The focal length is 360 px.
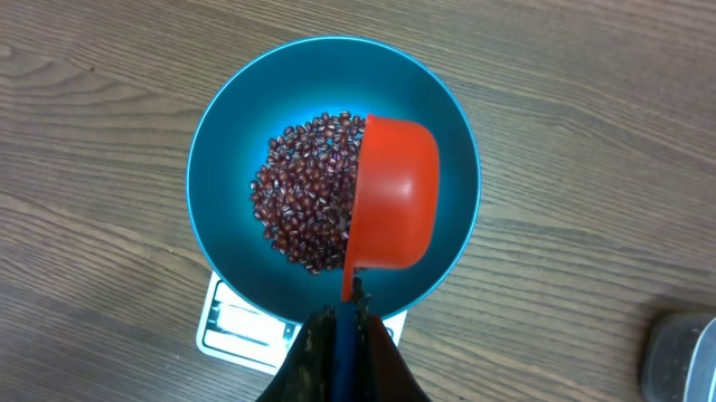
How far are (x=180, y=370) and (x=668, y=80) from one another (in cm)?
48.4

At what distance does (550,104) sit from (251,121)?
0.251m

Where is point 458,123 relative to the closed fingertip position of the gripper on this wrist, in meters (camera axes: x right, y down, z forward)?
(0.060, -0.079, 0.116)

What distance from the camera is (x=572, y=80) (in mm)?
315

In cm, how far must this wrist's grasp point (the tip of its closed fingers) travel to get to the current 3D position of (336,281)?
16.0

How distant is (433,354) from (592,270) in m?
0.150

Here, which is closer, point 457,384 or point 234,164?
point 234,164

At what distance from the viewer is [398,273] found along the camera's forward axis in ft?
0.794

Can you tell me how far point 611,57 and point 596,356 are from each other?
0.257 m

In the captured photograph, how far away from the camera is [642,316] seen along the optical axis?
296 mm

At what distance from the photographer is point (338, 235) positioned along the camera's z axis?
0.256m

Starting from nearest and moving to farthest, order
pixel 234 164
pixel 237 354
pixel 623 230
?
1. pixel 234 164
2. pixel 237 354
3. pixel 623 230

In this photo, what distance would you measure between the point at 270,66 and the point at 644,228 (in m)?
0.325

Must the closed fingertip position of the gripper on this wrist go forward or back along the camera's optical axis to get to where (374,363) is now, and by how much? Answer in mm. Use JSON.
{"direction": "back", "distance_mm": 28}

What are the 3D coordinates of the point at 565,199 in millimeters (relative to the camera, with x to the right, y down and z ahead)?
(178, 0, 306)

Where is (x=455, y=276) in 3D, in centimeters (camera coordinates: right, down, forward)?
(8.4, 6.4, 30.1)

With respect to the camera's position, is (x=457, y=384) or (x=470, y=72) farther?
(x=470, y=72)

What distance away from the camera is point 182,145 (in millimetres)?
313

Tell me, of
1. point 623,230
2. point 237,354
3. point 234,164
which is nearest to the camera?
point 234,164

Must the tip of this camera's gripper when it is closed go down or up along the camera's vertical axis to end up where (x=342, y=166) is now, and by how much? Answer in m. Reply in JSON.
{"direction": "up", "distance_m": 0.058}

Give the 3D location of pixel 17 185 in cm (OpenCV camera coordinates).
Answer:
(-29.2, -1.2, 31.2)

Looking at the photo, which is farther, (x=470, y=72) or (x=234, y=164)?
(x=470, y=72)

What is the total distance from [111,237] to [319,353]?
0.311 meters

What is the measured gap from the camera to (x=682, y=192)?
1.001 ft

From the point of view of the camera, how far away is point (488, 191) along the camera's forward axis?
307 millimetres

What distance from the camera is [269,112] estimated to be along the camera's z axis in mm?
253

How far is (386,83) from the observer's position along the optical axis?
239mm
